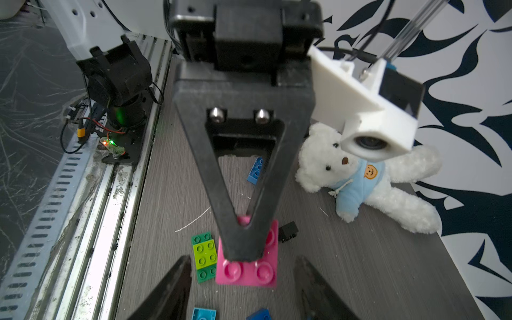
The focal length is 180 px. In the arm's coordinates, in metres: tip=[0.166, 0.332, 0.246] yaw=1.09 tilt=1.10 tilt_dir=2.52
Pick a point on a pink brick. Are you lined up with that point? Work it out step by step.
Pink brick: pixel (256, 274)
Where the gripper would land if it went straight down: (247, 263)
Gap right in the image ≈ 0.005 m
Gap up in the image ≈ -0.004 m
Image right, in the arm's axes = (cos(yaw), sin(yaw)) = (cos(1.09), sin(1.09)) = (0.462, 0.887)
Image up, in the arm's axes = (-sin(yaw), cos(yaw)) = (-0.887, 0.462)
Move = gap right × image right + gap up × image up = 0.005 × (0.462, 0.887) + (-0.004) × (-0.887, 0.462) = (0.006, 0.003) m
Target = tip + move = (0.166, 0.332) + (0.006, 0.003) = (0.172, 0.335) m
Distance to move = √(0.006² + 0.003²) = 0.007 m
Lined up (within 0.02 m)? 0.007 < 0.02, so yes
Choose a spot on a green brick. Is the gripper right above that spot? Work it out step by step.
Green brick: pixel (200, 238)
Where the gripper would land if it went straight down: (247, 263)
Gap right in the image ≈ -0.023 m
Gap up in the image ≈ 0.060 m
Image right, in the arm's axes = (cos(yaw), sin(yaw)) = (cos(1.09), sin(1.09)) = (0.462, 0.887)
Image up, in the arm's axes = (-sin(yaw), cos(yaw)) = (-0.887, 0.462)
Move = gap right × image right + gap up × image up = -0.023 × (0.462, 0.887) + 0.060 × (-0.887, 0.462) = (-0.064, 0.007) m
Target = tip + move = (0.166, 0.332) + (-0.064, 0.007) = (0.102, 0.339) m
Distance to move = √((-0.064)² + 0.007²) = 0.064 m
Lined up (within 0.02 m)? 0.064 ≥ 0.02, so no
